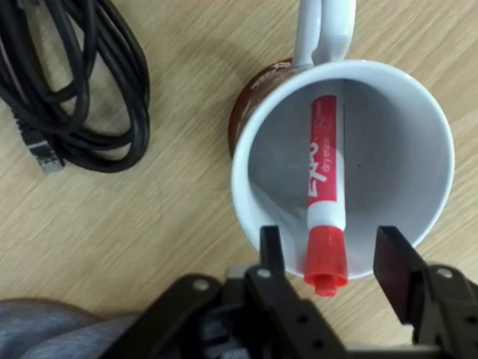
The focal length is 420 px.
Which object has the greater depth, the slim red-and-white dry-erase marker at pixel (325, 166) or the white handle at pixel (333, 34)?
slim red-and-white dry-erase marker
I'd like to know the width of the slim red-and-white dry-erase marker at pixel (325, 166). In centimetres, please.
1.5
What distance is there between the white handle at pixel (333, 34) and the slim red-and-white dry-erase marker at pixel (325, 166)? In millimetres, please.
54
